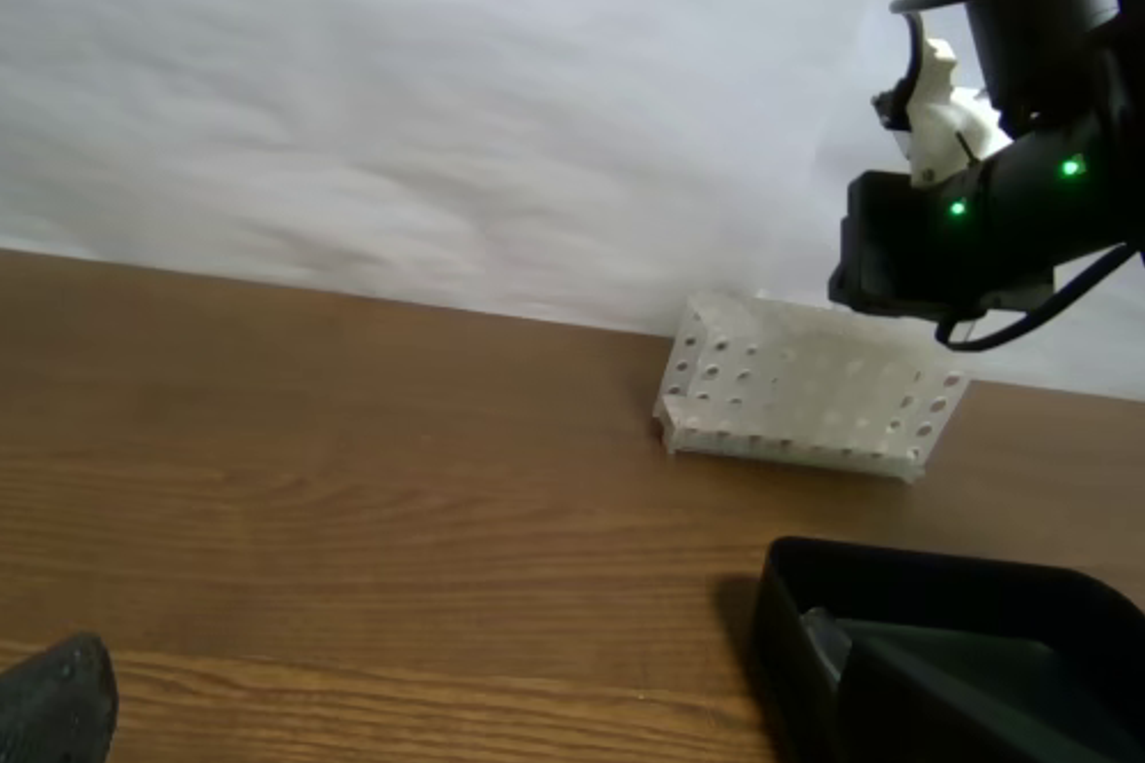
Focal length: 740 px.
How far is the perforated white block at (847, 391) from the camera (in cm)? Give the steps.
Physical span: about 18.5 cm
Edges: (667, 370), (956, 405)
Span in the image = sqrt((956 - 667)^2 + (405 - 370)^2) = 291 px
Distance from the camera = focal length * physical span / span in the image = 740 * 18.5 / 291 = 47.0 cm
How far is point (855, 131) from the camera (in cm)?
56.5
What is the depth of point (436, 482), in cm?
42.1
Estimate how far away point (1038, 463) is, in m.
0.552
